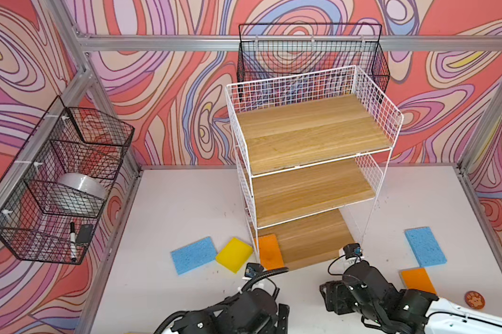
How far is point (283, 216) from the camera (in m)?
0.790
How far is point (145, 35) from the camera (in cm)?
92.1
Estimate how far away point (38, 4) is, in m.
0.798
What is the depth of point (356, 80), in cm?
79.5
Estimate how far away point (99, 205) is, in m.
0.740
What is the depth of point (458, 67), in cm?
101.5
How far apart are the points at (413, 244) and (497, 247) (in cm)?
29.5
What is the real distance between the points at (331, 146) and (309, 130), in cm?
6.7
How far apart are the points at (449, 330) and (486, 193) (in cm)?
81.0
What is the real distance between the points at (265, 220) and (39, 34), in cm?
67.4
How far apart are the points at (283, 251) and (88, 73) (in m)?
0.730
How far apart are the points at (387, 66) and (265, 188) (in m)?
0.536
